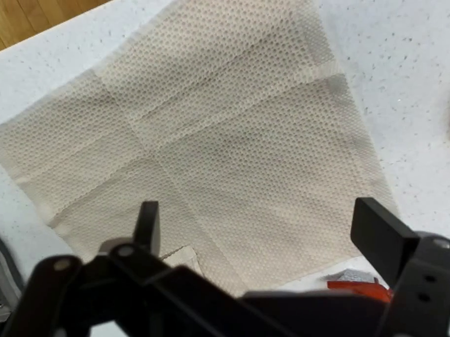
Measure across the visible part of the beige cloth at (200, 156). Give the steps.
Physical size ≈ 34.6 cm
Endpoints: (47, 223), (349, 93)
Size in pixels = √((349 - 47)² + (223 - 93)²) = 329 px
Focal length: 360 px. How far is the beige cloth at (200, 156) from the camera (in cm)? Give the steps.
Distance = focal length × physical size / size in pixels = 360 × 34.6 / 329 = 37.9 cm
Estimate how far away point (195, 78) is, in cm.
33.3
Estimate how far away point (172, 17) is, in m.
0.310
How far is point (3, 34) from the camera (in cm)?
116.6
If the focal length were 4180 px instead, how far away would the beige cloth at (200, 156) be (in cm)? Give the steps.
Distance = focal length × physical size / size in pixels = 4180 × 34.6 / 329 = 439.6 cm
